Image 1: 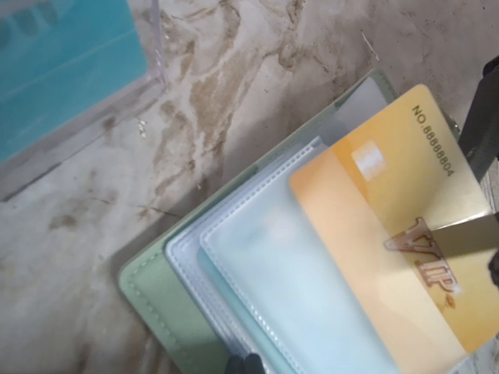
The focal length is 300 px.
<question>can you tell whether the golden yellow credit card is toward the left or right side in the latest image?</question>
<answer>right</answer>
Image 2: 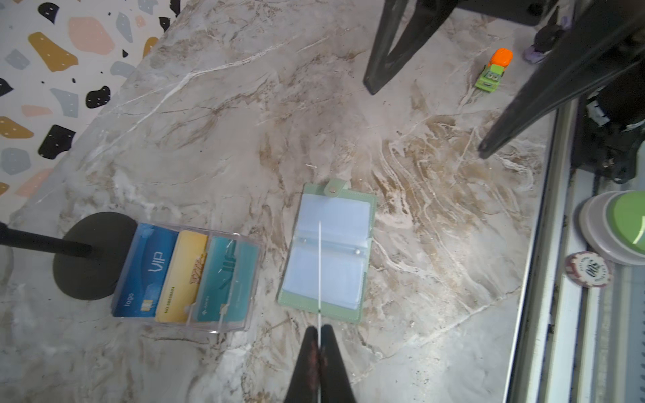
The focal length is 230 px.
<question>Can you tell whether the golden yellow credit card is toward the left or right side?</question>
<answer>left</answer>
